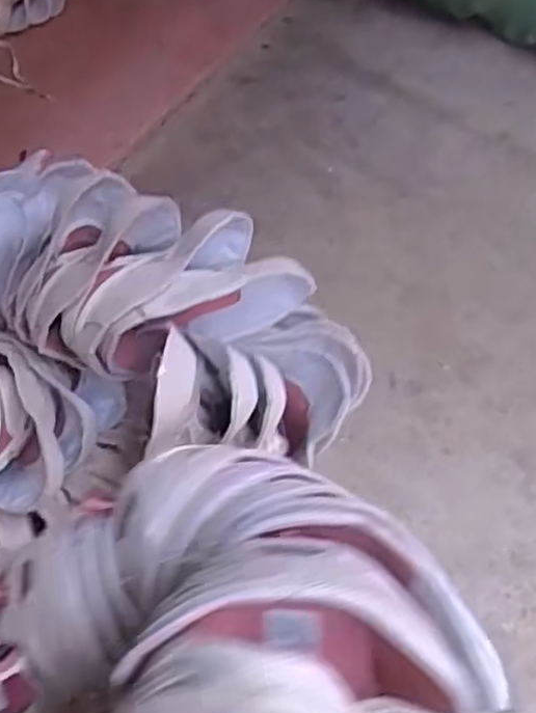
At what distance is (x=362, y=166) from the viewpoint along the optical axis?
1.352 meters

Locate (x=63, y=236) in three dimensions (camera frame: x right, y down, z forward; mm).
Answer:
(-197, -116, 721)

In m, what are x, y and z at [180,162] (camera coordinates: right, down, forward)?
(-0.144, -0.318, 1.239)

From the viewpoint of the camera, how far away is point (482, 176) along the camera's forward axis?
1.368 meters

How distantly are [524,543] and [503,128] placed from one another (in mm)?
861

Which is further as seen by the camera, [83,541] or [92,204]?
[92,204]

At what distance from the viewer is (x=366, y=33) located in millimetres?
1668

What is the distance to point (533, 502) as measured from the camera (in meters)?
0.970

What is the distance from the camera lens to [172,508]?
0.488 m

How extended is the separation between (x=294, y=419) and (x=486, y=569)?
1.000ft

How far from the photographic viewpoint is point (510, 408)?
3.475ft

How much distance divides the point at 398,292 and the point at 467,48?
0.735 metres

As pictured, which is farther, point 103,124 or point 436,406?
point 103,124

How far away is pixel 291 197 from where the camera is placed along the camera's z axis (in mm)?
1250

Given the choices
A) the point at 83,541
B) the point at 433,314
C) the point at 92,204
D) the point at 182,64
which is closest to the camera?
the point at 83,541

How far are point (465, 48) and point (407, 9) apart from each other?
15.8 centimetres

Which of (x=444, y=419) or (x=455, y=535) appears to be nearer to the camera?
(x=455, y=535)

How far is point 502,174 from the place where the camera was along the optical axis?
137.9cm

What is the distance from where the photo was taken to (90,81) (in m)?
1.404

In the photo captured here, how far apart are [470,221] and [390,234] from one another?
140 millimetres

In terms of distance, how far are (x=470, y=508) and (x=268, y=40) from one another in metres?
1.082

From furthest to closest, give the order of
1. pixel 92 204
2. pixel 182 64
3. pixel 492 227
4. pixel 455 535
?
1. pixel 182 64
2. pixel 492 227
3. pixel 455 535
4. pixel 92 204

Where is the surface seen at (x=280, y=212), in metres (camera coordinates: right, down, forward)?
(0.019, -0.229, 1.216)
